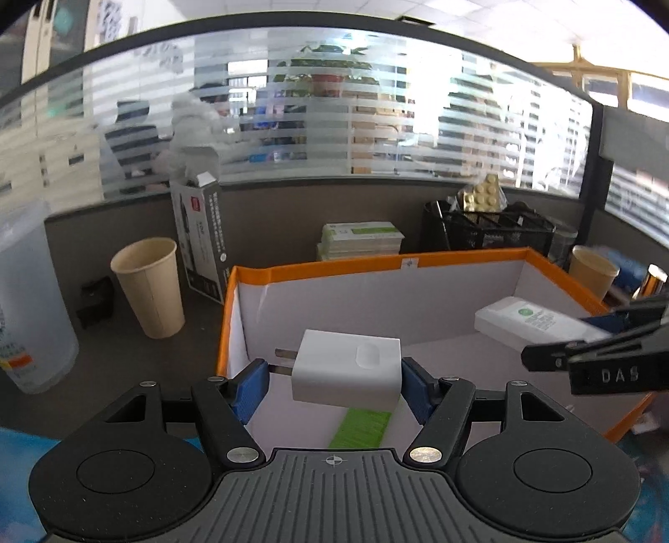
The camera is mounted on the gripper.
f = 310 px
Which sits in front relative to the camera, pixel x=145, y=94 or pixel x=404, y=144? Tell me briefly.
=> Pixel x=145, y=94, I think.
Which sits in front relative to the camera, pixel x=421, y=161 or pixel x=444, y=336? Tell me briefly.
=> Pixel x=444, y=336, I think.
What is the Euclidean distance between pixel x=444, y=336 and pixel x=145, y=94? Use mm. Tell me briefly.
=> Looks like 448 mm.
